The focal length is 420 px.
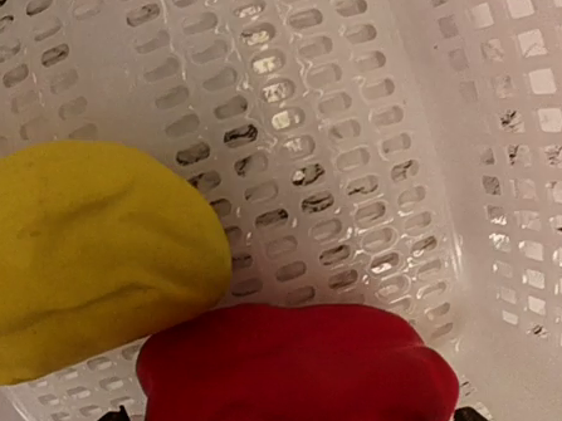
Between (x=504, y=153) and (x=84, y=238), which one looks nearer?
(x=84, y=238)

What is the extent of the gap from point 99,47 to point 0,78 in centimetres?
3.7

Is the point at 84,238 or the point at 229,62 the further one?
the point at 229,62

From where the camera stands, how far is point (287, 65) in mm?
128

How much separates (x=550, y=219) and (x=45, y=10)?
16.9cm

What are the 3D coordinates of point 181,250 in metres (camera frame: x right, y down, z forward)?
(-0.024, 0.010, 0.102)

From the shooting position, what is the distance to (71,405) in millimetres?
147

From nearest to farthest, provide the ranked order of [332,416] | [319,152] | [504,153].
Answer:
[332,416] → [504,153] → [319,152]

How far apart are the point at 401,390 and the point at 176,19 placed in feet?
0.402

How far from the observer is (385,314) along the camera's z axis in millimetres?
123

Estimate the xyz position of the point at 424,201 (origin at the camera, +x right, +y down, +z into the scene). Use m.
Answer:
(0.050, -0.003, 0.143)

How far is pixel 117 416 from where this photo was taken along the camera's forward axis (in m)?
0.088

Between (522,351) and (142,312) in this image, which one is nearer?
(142,312)

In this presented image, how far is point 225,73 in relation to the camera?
0.127 m

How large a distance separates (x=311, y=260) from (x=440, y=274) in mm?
51

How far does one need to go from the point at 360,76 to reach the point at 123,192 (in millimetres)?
82

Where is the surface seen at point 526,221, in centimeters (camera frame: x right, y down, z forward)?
(7.6, 0.3, 11.6)

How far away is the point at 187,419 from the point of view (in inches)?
3.50

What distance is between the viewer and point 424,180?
141 mm

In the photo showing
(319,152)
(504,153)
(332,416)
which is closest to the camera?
(332,416)

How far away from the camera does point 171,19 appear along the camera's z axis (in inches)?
4.74

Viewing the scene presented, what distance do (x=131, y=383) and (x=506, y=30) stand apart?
6.75 inches

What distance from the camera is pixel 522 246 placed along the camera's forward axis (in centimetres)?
12.2
